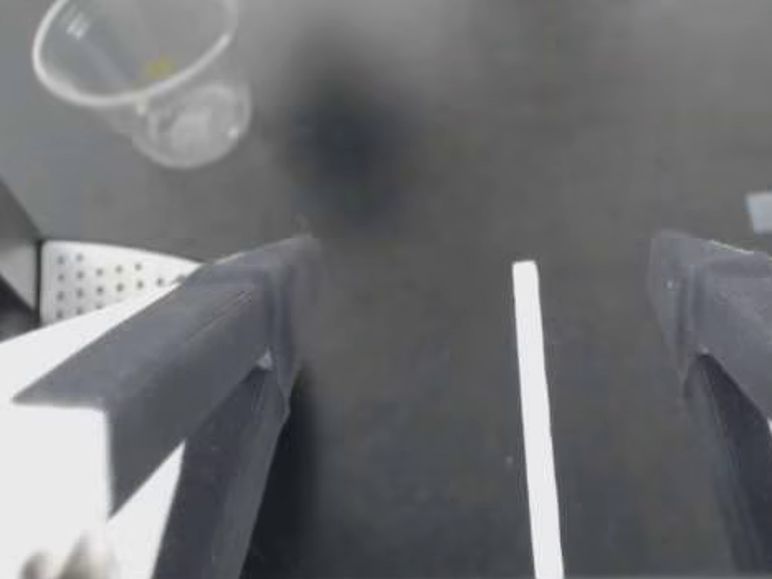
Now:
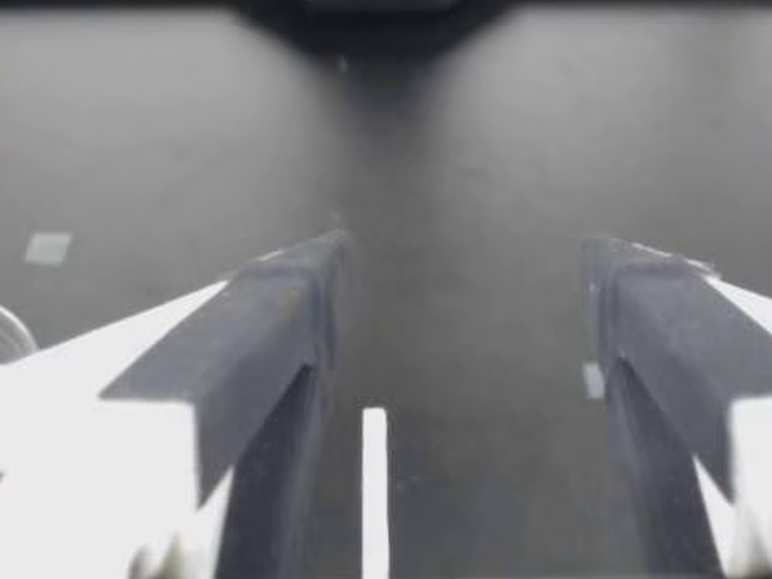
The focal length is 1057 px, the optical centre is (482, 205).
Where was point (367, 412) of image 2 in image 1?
[517, 266]
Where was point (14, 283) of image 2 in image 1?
[160, 164]
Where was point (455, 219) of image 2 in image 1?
[596, 48]
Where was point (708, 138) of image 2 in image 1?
out of view
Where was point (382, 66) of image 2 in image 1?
out of view
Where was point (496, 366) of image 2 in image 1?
[649, 207]
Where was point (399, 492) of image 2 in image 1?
[553, 349]
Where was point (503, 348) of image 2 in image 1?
[655, 187]
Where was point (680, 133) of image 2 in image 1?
out of view
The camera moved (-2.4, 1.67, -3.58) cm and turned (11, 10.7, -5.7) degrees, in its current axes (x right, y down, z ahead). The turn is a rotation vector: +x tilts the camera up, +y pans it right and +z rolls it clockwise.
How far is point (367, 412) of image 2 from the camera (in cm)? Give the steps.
Same point in image 1: (517, 266)
Lens distortion: small
With the camera's turn undone = (517, 266) rotated by (-11, -10.7, 5.7) degrees = (299, 470)
Parallax in x = 299 - 367 = -68 px
Pixels from centre = 299 - 482 = -183 px
Depth = (focal length · move right - pixels from centre · move ahead) / parallax = (1057 · (-2.4) - (-183) · (-3.58)) / (-68) = (-2536.8 - 655.14) / (-68) = -3191.94 / (-68) = 46.9 cm
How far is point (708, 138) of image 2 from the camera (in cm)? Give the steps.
Same point in image 1: out of view, so can't triangulate
Depth ≈ 60.2 cm
